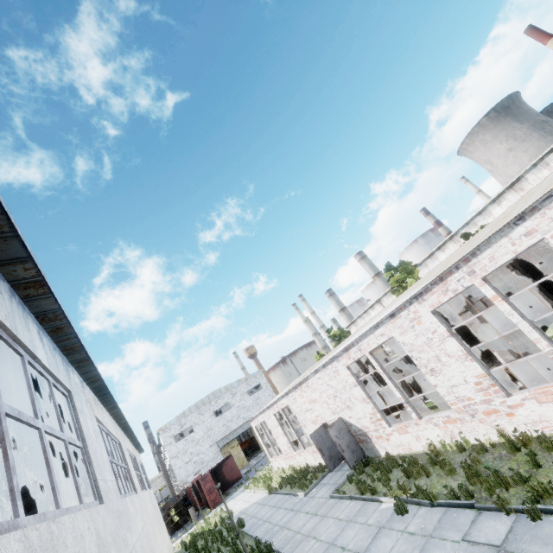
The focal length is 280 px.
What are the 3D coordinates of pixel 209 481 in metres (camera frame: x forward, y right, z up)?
(29.06, -7.04, -21.57)

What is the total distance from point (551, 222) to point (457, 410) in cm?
677

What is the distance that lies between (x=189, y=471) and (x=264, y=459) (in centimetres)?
1119

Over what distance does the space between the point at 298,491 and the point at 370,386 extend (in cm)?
1431

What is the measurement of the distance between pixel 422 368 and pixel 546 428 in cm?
339

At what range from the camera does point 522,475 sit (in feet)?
21.7

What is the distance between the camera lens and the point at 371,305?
54375 mm

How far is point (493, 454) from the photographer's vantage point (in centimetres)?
835

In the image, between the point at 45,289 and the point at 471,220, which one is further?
the point at 471,220

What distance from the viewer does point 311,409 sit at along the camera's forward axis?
1764 cm

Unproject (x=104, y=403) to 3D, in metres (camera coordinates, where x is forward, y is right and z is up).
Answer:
(9.94, -6.16, -4.58)

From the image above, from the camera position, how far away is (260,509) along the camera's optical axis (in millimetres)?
18234

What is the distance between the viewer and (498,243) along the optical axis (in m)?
7.29

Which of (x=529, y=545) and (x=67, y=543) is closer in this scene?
(x=67, y=543)

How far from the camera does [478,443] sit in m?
9.34

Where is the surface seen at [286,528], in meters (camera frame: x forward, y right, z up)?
(12.96, 0.47, -11.81)

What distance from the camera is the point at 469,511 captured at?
6926mm

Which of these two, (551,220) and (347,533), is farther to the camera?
(347,533)

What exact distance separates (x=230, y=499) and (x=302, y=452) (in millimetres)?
13236

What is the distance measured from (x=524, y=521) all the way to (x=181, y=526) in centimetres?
3674

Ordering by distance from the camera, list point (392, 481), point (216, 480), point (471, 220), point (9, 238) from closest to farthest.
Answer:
point (9, 238), point (392, 481), point (216, 480), point (471, 220)

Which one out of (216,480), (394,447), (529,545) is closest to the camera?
(529,545)

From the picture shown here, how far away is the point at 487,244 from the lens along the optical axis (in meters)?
7.48
